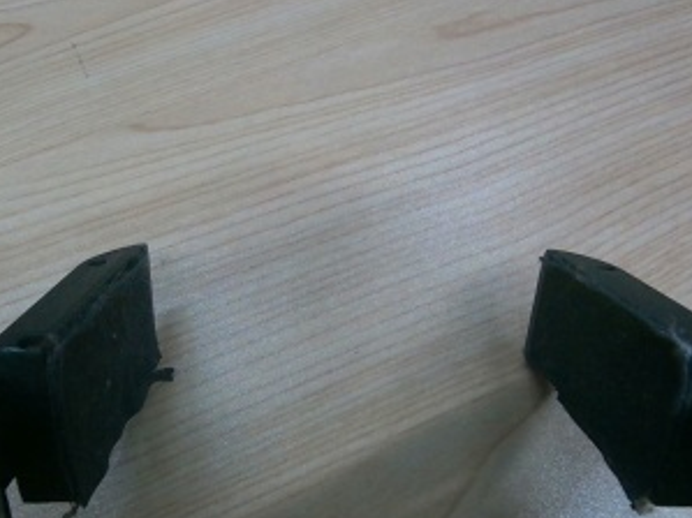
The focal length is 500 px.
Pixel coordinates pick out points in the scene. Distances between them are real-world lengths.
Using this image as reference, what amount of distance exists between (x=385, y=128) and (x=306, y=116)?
0.023 metres

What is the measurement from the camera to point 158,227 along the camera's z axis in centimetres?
12.7

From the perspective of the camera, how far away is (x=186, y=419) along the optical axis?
0.359 ft

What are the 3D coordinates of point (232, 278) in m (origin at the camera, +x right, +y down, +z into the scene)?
(-0.029, 0.005, 0.124)

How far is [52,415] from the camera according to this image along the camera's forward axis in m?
0.060

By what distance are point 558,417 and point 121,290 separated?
0.100m

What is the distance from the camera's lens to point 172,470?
0.344ft

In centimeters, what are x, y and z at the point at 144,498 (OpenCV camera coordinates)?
(-4.3, 5.1, 10.2)

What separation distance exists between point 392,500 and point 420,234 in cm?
6.5

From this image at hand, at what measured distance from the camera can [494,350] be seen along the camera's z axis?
0.411 feet

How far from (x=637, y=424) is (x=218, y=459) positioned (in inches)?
3.10

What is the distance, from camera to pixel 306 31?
0.532 ft

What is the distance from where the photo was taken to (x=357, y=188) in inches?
5.49

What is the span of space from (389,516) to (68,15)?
0.173m

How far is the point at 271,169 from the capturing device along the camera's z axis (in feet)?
0.455

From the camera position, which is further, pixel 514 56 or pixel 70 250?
pixel 514 56

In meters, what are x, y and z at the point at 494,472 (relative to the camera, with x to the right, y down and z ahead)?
(0.032, 0.047, 0.113)

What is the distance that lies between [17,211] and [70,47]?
5.9 centimetres

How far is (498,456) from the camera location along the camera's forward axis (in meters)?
0.115

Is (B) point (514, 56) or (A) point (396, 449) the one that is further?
(B) point (514, 56)
